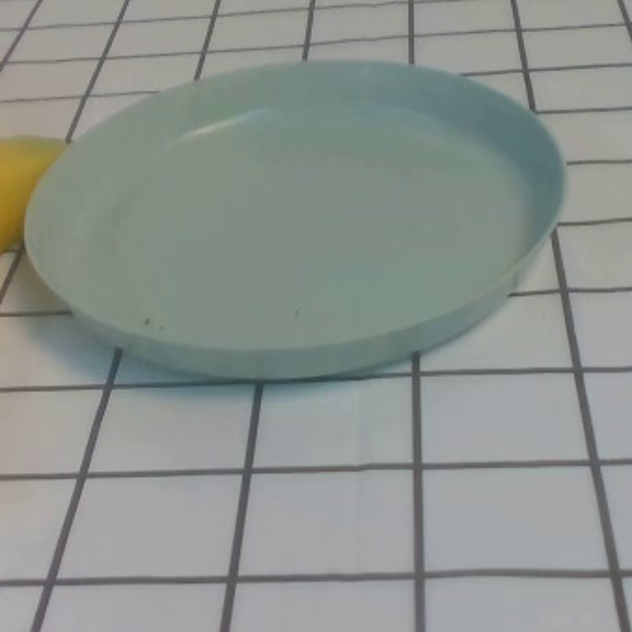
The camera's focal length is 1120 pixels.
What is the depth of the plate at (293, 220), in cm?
38.0
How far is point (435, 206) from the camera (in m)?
0.404
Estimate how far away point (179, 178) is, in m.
0.432
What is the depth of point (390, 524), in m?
0.301
